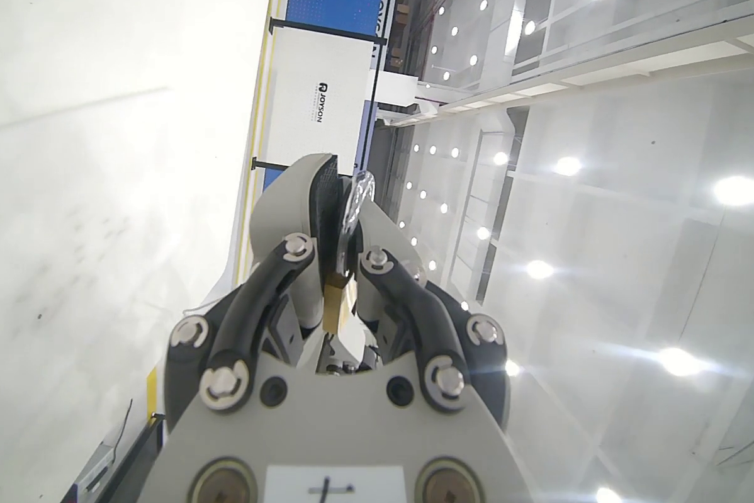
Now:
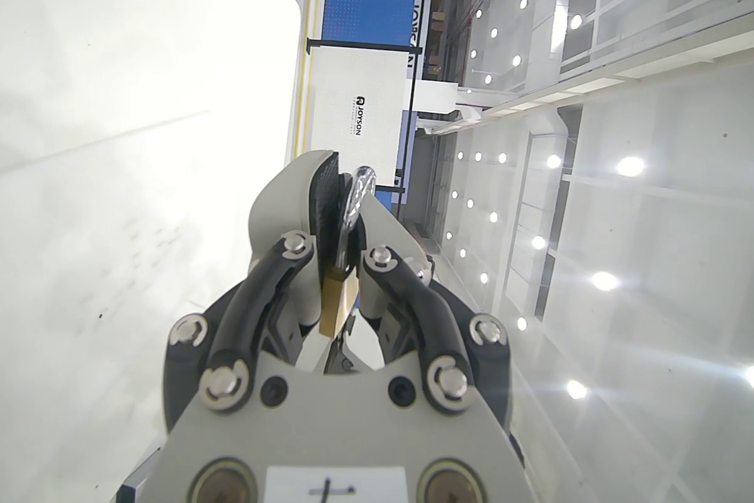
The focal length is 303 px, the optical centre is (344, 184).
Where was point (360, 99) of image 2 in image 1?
[322, 85]
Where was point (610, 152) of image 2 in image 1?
[550, 152]
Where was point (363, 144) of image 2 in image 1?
[324, 132]
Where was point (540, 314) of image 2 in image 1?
[481, 298]
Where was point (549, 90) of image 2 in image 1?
[500, 91]
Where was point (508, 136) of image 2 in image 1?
[461, 132]
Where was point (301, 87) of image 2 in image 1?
[261, 68]
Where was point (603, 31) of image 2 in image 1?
[553, 39]
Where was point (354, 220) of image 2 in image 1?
moved
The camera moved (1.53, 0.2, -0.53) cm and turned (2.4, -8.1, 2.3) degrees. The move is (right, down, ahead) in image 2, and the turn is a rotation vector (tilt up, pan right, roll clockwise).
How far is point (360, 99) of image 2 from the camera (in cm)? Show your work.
Match in image 1: (322, 85)
Lens distortion: small
With the camera's turn undone = (322, 85) rotated by (-2.4, 8.1, -2.3) degrees = (361, 99)
Disparity in x = 361 - 360 = 1 px, too small to triangulate
Depth by eye: about 306.0 cm
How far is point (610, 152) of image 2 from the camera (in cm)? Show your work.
Match in image 1: (550, 152)
Lens distortion: too large to triangulate
Depth by eye: about 338.9 cm
